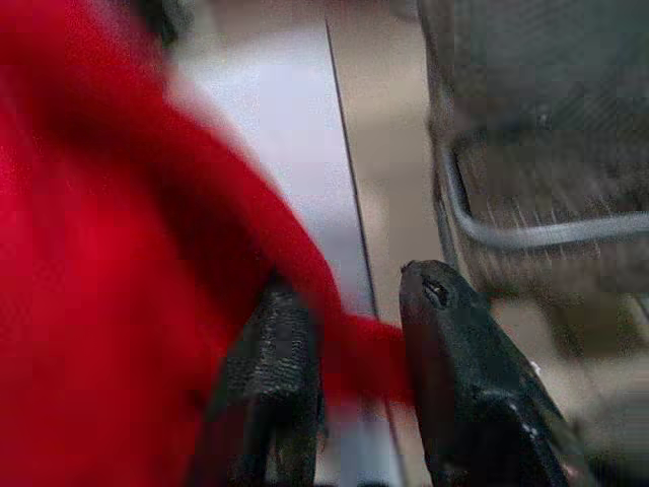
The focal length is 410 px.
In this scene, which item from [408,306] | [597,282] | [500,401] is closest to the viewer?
[500,401]

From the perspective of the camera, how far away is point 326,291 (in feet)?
0.262

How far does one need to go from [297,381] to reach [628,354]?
0.969 meters

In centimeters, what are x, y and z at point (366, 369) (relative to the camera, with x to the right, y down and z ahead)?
(0.8, 2.7, 8.8)

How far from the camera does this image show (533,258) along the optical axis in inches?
20.18

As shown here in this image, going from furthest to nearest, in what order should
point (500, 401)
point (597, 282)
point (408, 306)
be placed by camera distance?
1. point (597, 282)
2. point (408, 306)
3. point (500, 401)

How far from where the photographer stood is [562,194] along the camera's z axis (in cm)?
52.3

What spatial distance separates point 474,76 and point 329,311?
19.81 inches

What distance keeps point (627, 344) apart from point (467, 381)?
0.960 meters

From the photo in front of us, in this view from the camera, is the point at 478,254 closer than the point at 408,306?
No

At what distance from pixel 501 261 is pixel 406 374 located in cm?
48.6

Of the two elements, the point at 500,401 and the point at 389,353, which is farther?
the point at 389,353

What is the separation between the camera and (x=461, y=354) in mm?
64

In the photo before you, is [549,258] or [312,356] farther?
[549,258]

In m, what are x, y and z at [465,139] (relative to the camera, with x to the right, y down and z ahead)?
(0.208, -0.157, 0.613)

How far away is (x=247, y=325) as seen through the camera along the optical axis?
0.227 ft

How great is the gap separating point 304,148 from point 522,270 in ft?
1.217

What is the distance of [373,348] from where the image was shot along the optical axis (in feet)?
0.288

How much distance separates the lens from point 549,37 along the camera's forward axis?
43.1 centimetres

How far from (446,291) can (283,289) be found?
30mm

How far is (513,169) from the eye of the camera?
1.842ft

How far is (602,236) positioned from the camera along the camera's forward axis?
0.487 metres

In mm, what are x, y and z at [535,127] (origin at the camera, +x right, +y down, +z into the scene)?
(285, -160, 556)
